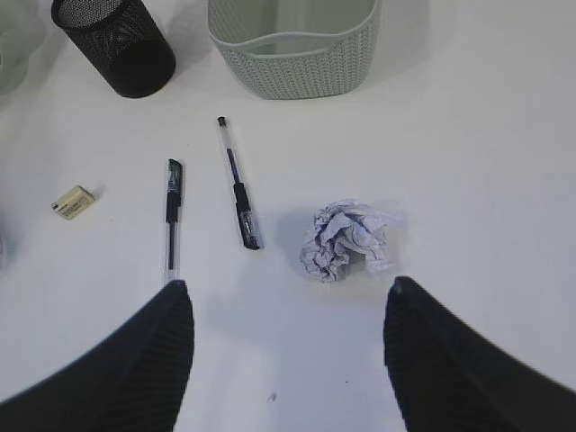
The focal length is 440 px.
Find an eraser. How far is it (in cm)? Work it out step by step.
Location: (78, 198)
Endpoints: (59, 214), (88, 191)
Size in pixels = sqrt((88 - 59)**2 + (214 - 191)**2) = 37 px
Actual size ~ 3.5 cm
Distance = focal length * actual size / size in pixels = 440 * 3.5 / 37 = 41.6 cm
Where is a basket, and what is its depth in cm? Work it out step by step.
Location: (291, 49)
Endpoints: (220, 49), (373, 49)
Size in pixels = 373 - 220 = 153 px
Actual size ~ 13.4 cm
Distance = focal length * actual size / size in pixels = 440 * 13.4 / 153 = 38.5 cm
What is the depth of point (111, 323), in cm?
38.5
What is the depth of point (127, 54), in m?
0.446
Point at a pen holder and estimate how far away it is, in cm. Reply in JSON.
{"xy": [117, 33], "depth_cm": 42.0}
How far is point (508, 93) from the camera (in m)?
0.395
